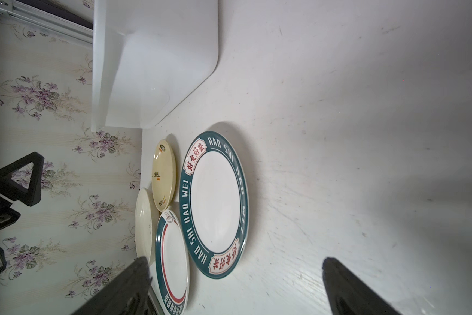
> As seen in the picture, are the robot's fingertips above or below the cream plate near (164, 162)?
Below.
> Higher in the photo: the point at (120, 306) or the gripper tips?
The gripper tips.
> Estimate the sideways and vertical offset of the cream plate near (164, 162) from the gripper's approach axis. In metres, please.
0.166 metres left, 0.109 metres down.
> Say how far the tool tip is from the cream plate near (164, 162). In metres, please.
Approx. 0.384 metres.
